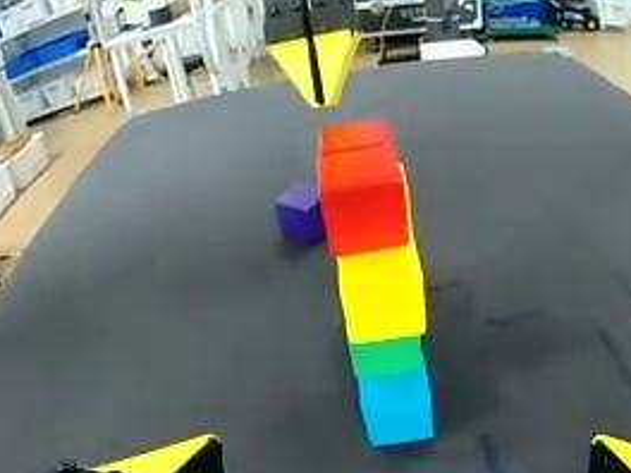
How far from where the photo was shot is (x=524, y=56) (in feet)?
2.183

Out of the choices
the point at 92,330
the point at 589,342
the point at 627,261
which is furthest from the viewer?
the point at 92,330

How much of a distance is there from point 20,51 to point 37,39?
0.223 metres

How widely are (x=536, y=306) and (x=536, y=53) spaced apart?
21.72 inches

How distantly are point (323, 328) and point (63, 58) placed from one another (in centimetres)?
455.5

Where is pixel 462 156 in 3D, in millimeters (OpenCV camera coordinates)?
(129, -73, 436)

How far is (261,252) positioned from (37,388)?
7.48 inches

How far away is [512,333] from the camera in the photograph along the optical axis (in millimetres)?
256

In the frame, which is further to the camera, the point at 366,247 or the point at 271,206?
the point at 271,206

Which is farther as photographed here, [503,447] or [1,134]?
[1,134]

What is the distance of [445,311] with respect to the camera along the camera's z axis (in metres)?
0.280

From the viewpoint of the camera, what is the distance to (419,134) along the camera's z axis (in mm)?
486

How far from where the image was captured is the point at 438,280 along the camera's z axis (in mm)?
304

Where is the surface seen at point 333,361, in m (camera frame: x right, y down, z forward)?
(0.009, 0.067, 0.267)

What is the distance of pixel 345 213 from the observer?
18.1cm

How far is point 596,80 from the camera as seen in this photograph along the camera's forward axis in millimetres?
559

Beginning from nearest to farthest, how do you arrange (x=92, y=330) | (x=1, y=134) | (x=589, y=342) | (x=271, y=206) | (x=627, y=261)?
(x=589, y=342) < (x=627, y=261) < (x=92, y=330) < (x=271, y=206) < (x=1, y=134)

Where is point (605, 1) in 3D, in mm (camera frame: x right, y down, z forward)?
(2522, -2242, 3710)

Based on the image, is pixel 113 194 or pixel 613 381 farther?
pixel 113 194

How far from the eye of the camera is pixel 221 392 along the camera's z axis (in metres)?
0.264

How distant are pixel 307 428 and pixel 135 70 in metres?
4.337

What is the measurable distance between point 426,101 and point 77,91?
4.459m

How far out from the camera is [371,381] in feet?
0.668
